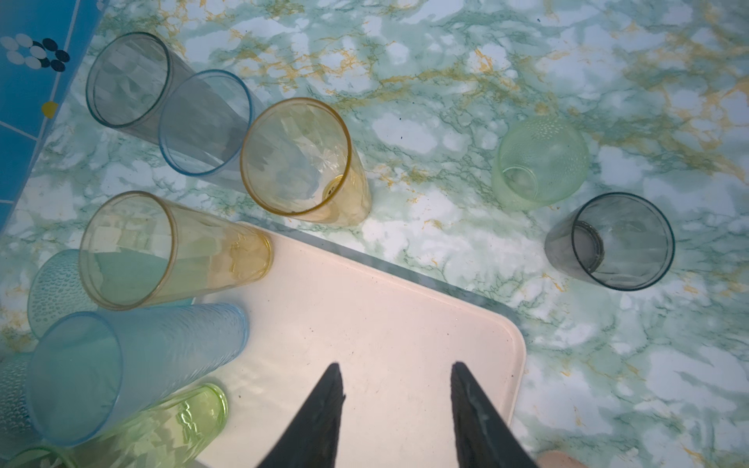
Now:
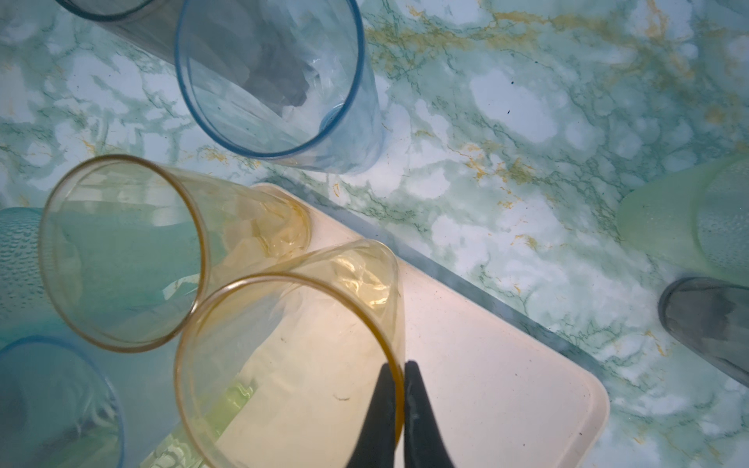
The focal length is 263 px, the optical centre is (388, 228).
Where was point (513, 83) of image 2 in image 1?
[400, 119]
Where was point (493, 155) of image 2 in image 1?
[396, 168]
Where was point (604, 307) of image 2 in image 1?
[504, 261]
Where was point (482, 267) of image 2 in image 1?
[404, 251]
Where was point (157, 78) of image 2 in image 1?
[162, 169]
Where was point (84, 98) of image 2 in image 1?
[111, 193]
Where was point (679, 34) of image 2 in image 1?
[502, 65]
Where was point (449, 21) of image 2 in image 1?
[351, 91]
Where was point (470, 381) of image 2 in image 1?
[412, 347]
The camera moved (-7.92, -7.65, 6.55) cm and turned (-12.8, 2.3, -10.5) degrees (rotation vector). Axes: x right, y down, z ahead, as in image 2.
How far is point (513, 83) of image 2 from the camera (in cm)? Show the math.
In image 1: (400, 119)
Lens distortion: small, but non-square pixels can throw off triangulation
Estimated depth ≈ 23.8 cm
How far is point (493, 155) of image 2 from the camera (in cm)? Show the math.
In image 1: (396, 168)
Lens distortion: small
Without the rotation = (396, 168) rotated by (12.8, -2.3, 10.5) degrees = (403, 104)
Shift in x = 403 - 493 = -90 px
Pixels from centre = 403 - 388 = 15 px
Depth = (focal length * move right - pixels from centre * move ahead) / shift = (263 * (-7.92) - 15 * 6.55) / (-90) = (-2082.96 - 98.25) / (-90) = -2181.21 / (-90) = 24.2 cm
